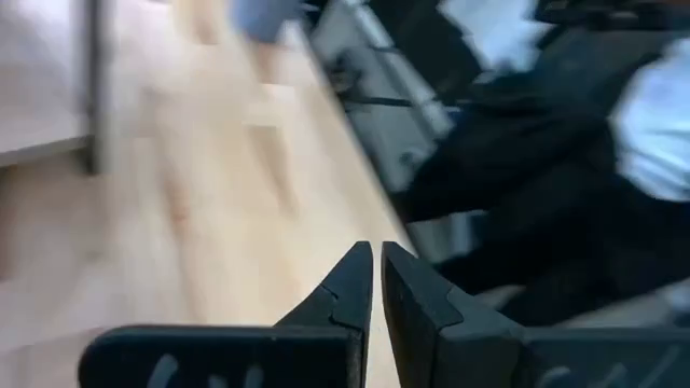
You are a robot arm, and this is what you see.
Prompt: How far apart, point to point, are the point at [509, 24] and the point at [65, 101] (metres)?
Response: about 2.05 m

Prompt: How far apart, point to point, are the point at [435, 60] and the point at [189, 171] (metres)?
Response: about 2.33 m

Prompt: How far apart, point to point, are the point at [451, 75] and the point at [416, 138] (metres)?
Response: about 0.52 m

